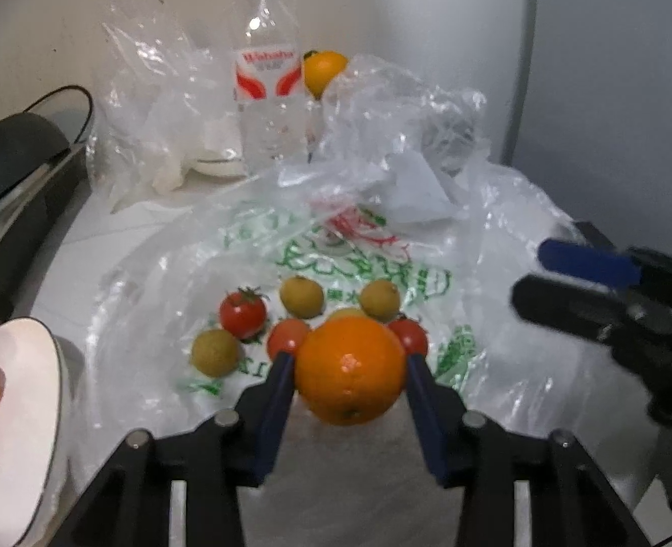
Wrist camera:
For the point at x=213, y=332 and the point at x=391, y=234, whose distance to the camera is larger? The point at x=391, y=234
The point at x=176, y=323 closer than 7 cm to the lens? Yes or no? No
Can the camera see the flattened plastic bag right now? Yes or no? Yes
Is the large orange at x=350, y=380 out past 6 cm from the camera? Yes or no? Yes
